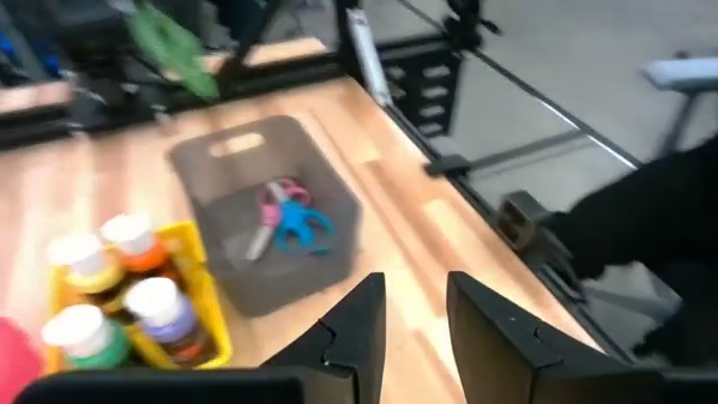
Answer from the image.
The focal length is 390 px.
**Tell me whether the yellow basket near (180, 235) is left or right of the end effector.**
Left

**How much reach is still needed along the approach axis to get level with the bottle near (156, 301) (m)? Roughly is fine.**
0.12 m

**What left-right and up-down translation of the end effector aligns it with the bottle near (156, 301), leaving depth alone (m)? Roughly is fine.**
0.16 m to the left, then 0.08 m down

**Given the gripper's current pointing direction, how far ahead of the fingertips is the yellow basket near (180, 235) (m)? Roughly is fine.**
0.23 m

